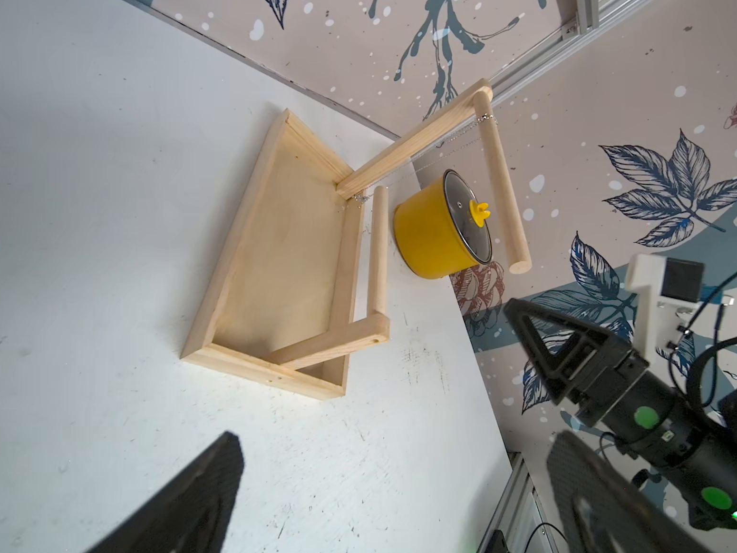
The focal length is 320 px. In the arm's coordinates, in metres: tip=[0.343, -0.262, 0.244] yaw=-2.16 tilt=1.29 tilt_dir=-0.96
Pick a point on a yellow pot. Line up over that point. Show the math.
Yellow pot: pixel (440, 219)
Going straight down, the gripper lands at: (122, 487)
Offset right in the picture ≈ 0.256 m
Offset up in the picture ≈ 0.351 m
Picture right, in the arm's axes = (cos(yaw), sin(yaw)) = (cos(-2.16), sin(-2.16)) = (-0.556, -0.831)
Picture up, in the arm's axes = (-sin(yaw), cos(yaw)) = (0.831, -0.556)
Move = offset right · picture right + offset up · picture up = 0.256 · (-0.556, -0.831) + 0.351 · (0.831, -0.556) = (0.149, -0.408) m
Goal = tip + move = (0.343, -0.262) + (0.149, -0.408) = (0.492, -0.670) m
Length of the move = √(0.149² + (-0.408)²) = 0.434 m
Lined up to begin with (within 0.02 m)? 0.434 ≥ 0.02, so no
